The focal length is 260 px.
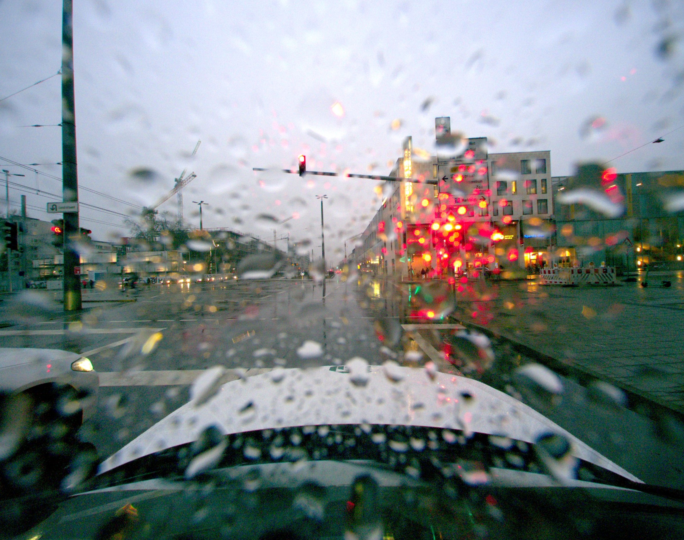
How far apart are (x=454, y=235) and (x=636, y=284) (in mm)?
34694

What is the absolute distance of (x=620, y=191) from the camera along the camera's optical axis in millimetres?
47090

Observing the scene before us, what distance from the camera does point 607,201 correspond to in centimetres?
4712

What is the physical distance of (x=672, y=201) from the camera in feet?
154

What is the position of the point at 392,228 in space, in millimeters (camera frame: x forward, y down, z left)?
(51162, -7814, -9127)

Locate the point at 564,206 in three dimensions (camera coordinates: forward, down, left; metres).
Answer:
(47.41, -11.44, -40.25)

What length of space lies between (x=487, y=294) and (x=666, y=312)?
6.30 m

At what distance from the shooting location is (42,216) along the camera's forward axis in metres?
9.82

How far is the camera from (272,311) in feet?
30.4

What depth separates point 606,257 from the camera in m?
14.5

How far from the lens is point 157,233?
2926 inches

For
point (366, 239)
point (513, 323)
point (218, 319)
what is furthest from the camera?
point (366, 239)

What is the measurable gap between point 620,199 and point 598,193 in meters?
4.21

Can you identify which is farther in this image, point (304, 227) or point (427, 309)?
point (304, 227)

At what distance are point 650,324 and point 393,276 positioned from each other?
50844 millimetres

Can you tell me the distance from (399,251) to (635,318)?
42.7 metres

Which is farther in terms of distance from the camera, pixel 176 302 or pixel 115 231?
pixel 176 302

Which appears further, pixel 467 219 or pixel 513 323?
pixel 467 219

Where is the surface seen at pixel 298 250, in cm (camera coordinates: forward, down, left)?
(3946, -280, 747)

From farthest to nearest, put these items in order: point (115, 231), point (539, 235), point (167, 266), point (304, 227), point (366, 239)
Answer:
point (167, 266) > point (366, 239) > point (539, 235) > point (304, 227) > point (115, 231)

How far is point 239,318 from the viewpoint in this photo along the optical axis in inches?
316

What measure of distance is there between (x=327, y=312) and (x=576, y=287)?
15420 mm

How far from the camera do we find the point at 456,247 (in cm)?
4795
